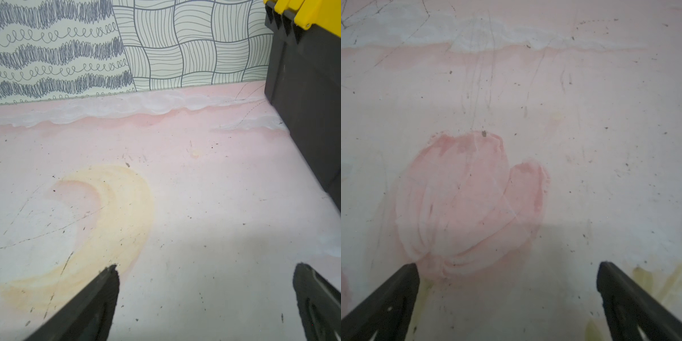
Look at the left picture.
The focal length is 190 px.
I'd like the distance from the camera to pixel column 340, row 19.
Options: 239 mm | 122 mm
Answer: 122 mm
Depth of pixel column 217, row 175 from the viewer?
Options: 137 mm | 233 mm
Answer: 233 mm
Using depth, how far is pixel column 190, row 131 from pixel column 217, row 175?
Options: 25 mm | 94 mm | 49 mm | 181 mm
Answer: 94 mm
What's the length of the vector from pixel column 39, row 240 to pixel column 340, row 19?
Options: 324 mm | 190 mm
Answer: 324 mm
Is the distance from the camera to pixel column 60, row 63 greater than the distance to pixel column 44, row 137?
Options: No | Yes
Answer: Yes
